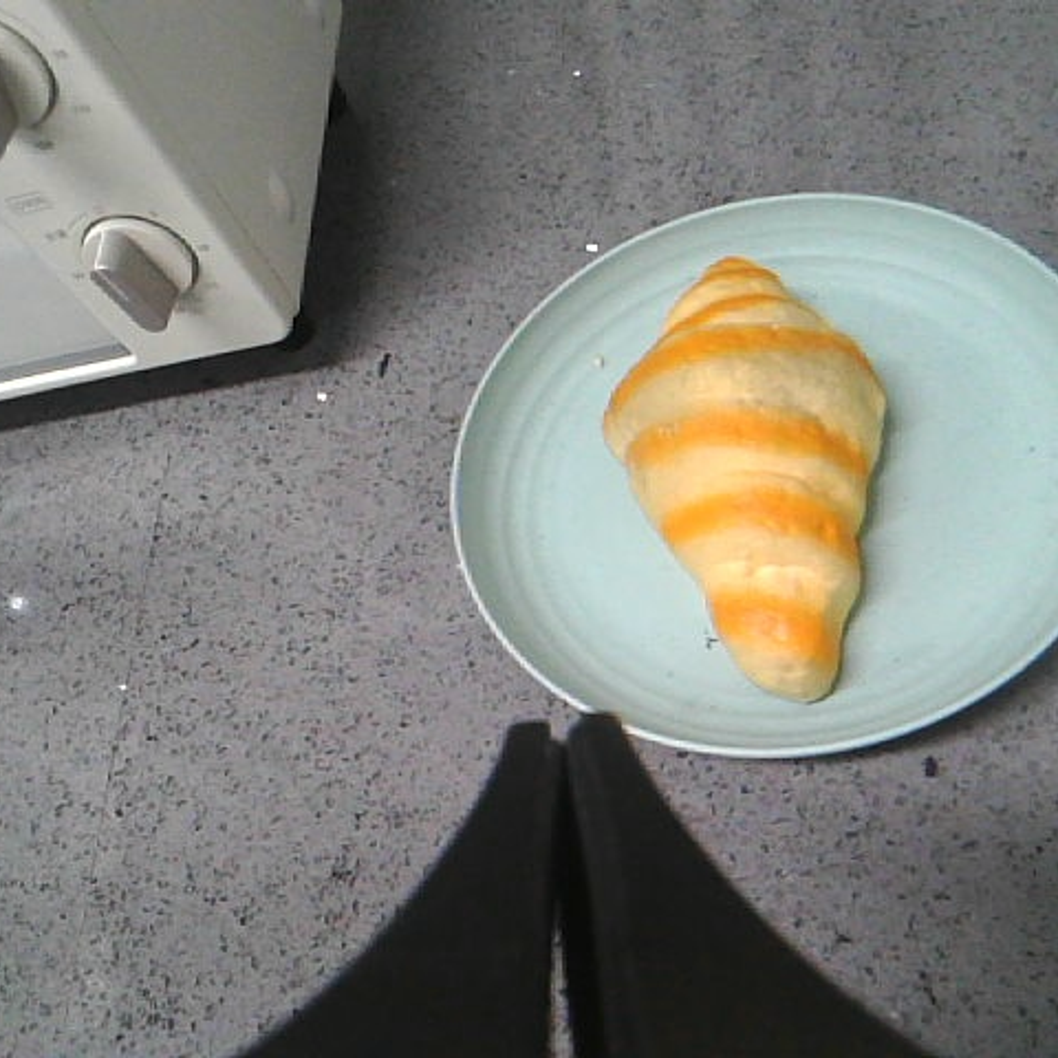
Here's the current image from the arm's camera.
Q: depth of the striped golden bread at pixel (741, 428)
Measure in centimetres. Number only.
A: 30.4
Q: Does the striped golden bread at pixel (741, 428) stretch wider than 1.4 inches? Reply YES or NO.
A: YES
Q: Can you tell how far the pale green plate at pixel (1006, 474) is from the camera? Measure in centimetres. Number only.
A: 32.2
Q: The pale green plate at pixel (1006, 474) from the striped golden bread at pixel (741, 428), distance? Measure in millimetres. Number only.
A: 84
